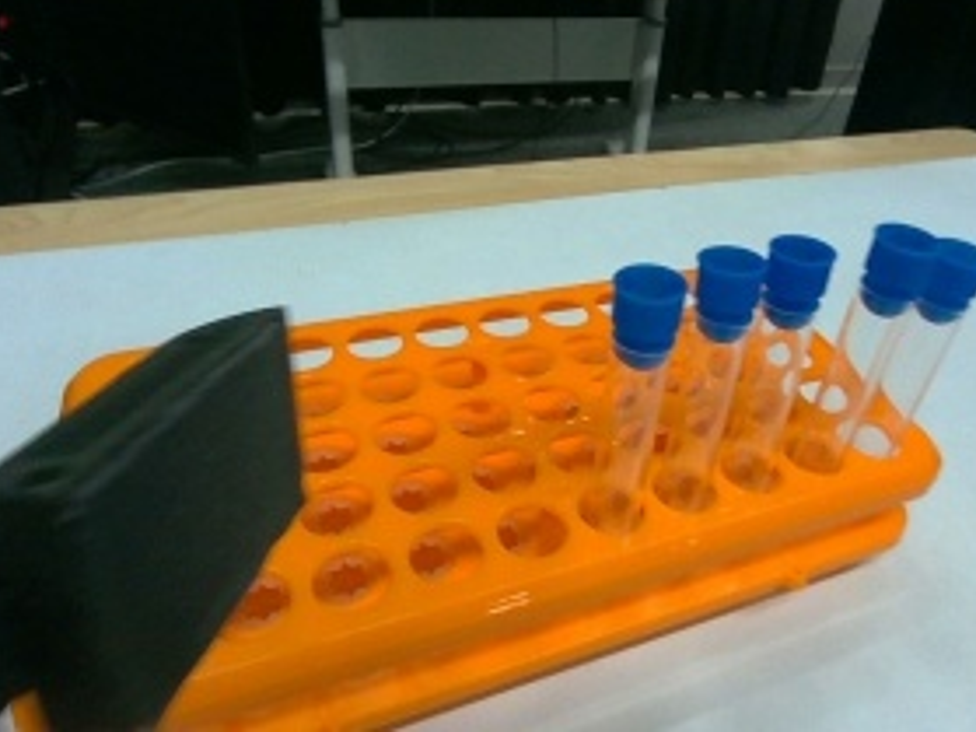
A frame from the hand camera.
[INFO] the blue-capped tube at (729, 267) to the blue stopper at (645, 285) dist: 0.02 m
[INFO] the blue-capped tube at (729, 267) depth estimate: 0.18 m
[INFO] the orange rack at (442, 586) camera distance: 0.18 m
